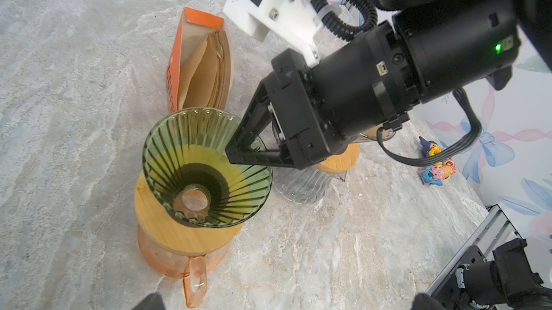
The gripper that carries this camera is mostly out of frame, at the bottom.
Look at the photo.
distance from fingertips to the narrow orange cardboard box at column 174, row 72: 33.1 centimetres
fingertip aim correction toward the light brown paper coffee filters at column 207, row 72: 10.8 centimetres to the left, 3.1 centimetres up
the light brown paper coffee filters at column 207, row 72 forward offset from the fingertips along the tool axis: 29.9 centimetres
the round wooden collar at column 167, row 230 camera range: 21.1 centimetres
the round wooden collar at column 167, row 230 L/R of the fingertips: left
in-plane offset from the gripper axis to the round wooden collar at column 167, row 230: 10.0 centimetres to the left, 5.6 centimetres down
